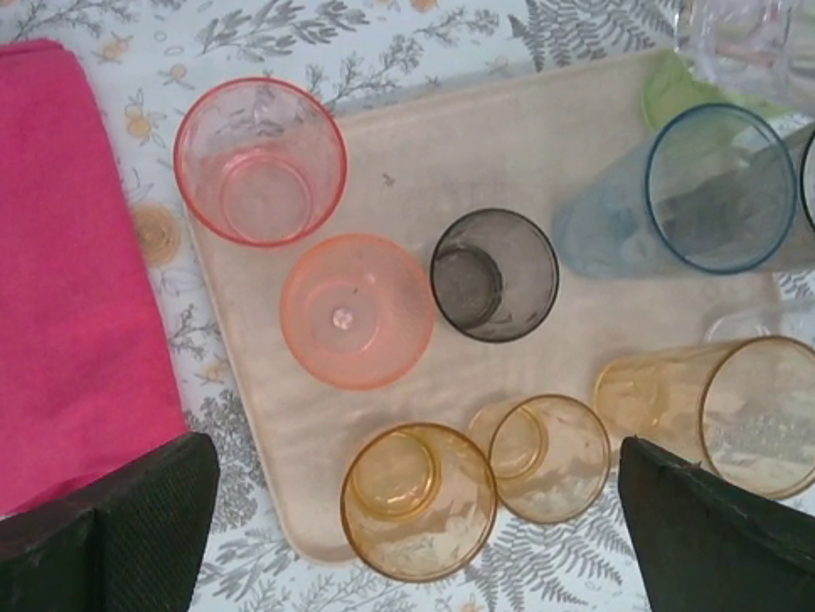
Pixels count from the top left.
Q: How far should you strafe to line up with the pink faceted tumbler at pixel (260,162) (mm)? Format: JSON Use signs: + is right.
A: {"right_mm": -96}
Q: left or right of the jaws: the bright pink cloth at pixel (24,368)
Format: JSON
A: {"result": "left"}
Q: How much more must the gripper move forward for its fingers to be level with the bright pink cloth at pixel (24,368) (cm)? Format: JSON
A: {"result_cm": 13.8}
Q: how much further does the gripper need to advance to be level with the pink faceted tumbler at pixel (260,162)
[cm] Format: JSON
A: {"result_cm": 27.0}
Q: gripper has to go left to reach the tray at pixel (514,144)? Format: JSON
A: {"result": false}
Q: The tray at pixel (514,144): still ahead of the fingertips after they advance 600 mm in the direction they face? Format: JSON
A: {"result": false}
